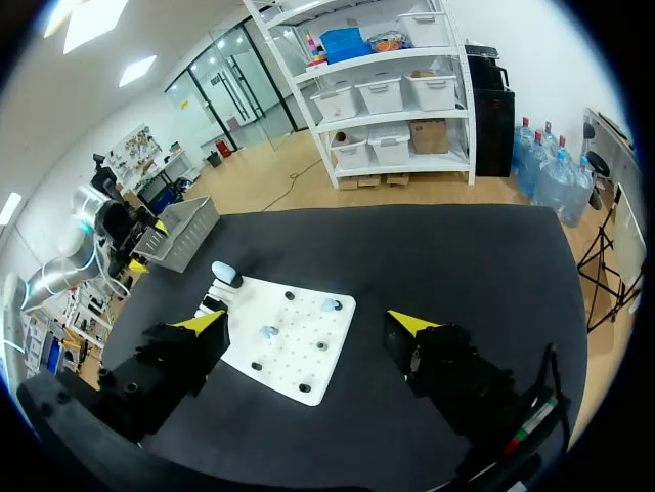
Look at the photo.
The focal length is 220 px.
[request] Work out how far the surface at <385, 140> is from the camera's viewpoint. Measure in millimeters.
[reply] Around 1330mm
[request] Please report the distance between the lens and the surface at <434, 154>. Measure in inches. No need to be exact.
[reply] Around 55in
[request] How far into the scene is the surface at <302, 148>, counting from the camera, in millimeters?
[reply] Around 2744mm
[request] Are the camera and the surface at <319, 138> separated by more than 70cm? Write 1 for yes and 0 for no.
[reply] 1
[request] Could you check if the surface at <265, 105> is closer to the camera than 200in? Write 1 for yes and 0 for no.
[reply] 1
